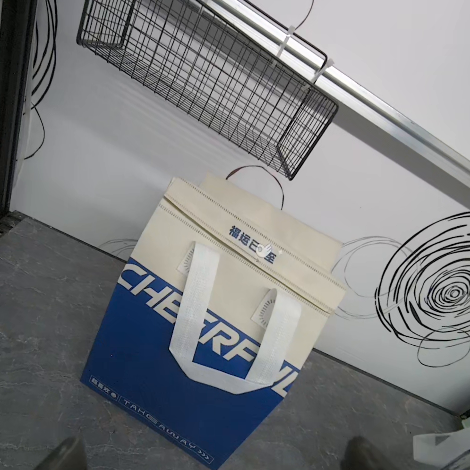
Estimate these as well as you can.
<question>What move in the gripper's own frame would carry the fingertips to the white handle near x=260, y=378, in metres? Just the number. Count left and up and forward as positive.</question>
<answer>[-0.046, -0.134, 0.163]</answer>
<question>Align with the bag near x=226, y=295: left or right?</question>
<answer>right</answer>
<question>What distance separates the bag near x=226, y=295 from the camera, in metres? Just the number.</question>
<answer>0.302</answer>
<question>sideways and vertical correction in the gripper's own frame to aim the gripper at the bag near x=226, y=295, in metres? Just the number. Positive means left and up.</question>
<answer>[-0.013, -0.069]</answer>
